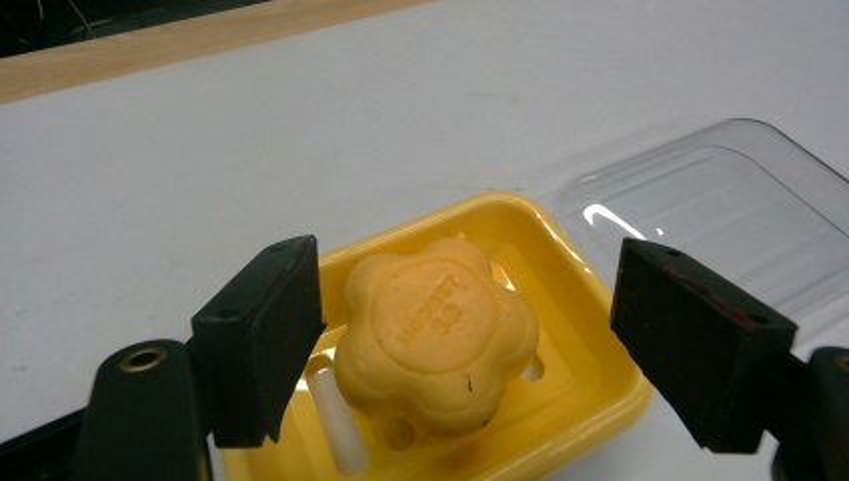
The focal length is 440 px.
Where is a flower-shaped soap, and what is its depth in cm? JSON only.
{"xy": [437, 343], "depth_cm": 12.5}
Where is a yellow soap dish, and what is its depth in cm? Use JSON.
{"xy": [579, 395], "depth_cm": 14.7}
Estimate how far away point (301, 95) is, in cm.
25.6
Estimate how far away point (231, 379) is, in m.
0.066
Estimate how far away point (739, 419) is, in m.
0.068
